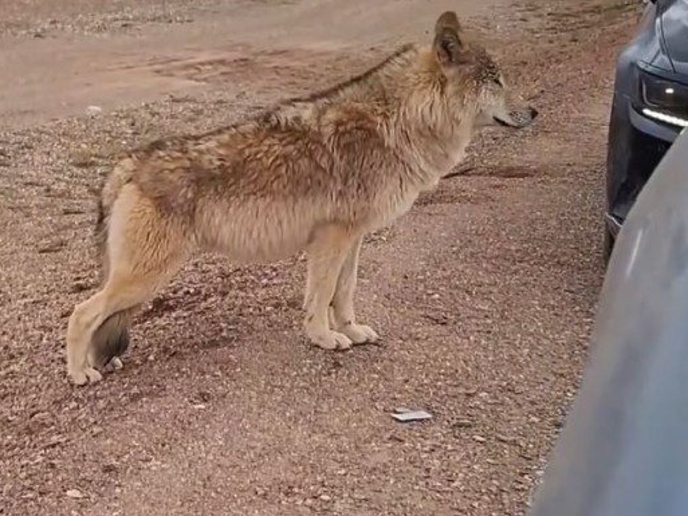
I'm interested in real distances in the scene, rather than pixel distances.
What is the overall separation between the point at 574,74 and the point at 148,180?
10.2 metres

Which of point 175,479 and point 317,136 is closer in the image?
point 175,479

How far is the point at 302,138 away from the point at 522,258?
185cm

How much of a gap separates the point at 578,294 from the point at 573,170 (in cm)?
310

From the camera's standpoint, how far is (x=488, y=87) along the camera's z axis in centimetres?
637

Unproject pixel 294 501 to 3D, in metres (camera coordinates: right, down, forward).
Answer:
(-0.17, 0.84, 4.27)

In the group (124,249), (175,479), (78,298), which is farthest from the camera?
(78,298)

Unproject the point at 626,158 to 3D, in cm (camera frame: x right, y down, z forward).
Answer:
(135, -48, 600)

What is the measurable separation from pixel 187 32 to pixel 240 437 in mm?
15307

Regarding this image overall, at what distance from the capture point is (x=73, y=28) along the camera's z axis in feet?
62.9

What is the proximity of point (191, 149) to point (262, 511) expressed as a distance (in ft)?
6.42

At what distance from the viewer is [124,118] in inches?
486

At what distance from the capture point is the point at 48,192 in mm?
9426

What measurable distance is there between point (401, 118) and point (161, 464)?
230 centimetres

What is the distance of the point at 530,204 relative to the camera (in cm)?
830

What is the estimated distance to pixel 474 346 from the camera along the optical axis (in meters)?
5.73

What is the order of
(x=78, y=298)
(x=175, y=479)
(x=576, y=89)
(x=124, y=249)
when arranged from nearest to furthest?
(x=175, y=479) → (x=124, y=249) → (x=78, y=298) → (x=576, y=89)

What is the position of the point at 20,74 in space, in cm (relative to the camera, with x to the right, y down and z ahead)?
(-397, -226, 1478)

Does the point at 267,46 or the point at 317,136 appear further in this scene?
the point at 267,46

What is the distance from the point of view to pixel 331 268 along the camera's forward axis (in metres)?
5.72

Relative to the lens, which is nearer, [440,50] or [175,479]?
[175,479]

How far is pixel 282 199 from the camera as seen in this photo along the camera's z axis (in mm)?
5601

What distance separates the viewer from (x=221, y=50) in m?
17.7
